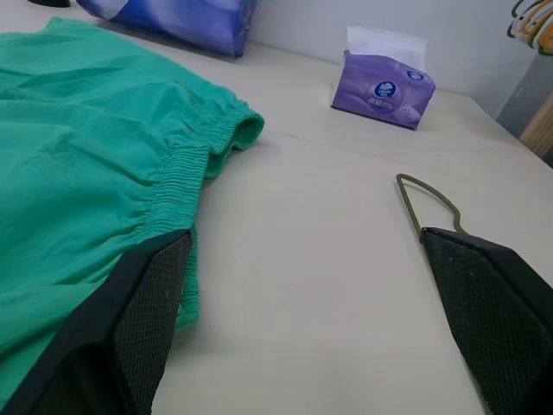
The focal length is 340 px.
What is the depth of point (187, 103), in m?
0.286
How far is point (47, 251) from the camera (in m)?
0.150
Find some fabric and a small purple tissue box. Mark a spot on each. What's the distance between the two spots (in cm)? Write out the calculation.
Fabric: at (114, 134), depth ~ 23.4 cm
Small purple tissue box: at (381, 88), depth ~ 46.1 cm
Difference in the image plane ~ 27.7 cm
Depth difference = 46.1 - 23.4 = 22.7 cm
Straight-line distance = sqrt(difference in the image plane**2 + depth difference**2) = sqrt(27.7**2 + 22.7**2) = 35.8 cm
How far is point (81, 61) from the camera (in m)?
0.324
